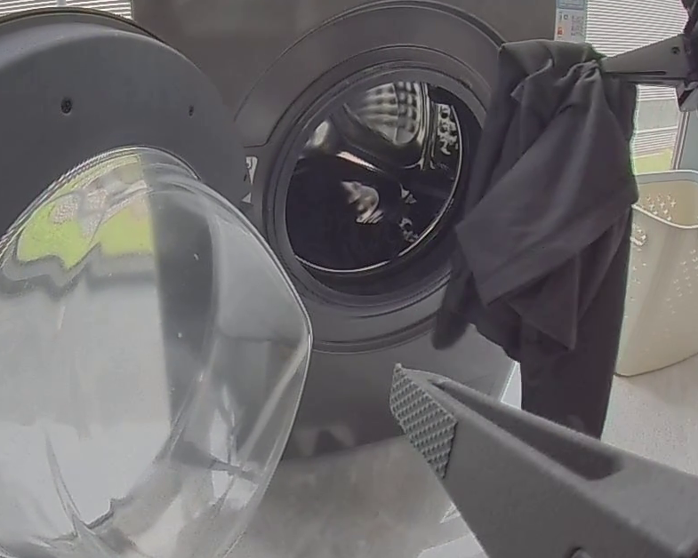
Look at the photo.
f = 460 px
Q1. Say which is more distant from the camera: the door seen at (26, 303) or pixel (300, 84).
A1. pixel (300, 84)

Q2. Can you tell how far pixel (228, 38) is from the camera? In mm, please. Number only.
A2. 399

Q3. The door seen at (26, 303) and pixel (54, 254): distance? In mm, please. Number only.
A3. 29

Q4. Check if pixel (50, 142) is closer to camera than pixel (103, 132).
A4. yes

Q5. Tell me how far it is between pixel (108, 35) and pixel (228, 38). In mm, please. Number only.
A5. 225

